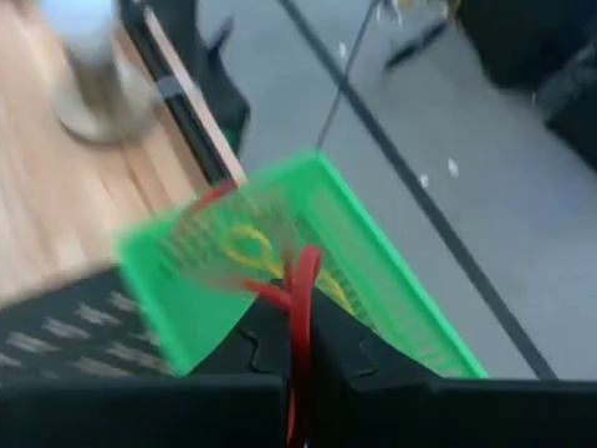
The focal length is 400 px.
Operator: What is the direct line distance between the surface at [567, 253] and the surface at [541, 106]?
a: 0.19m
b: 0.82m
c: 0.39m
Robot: b: 0.82m
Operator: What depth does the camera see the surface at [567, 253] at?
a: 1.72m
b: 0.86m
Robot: a: 1.72m
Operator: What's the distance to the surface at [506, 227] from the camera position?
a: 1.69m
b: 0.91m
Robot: a: 1.69m
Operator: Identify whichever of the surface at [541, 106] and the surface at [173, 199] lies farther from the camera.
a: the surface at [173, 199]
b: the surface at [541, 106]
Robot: b: the surface at [541, 106]
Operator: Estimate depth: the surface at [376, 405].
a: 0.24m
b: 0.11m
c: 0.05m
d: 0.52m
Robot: c: 0.05m
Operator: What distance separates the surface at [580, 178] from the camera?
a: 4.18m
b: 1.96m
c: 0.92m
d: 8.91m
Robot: b: 1.96m
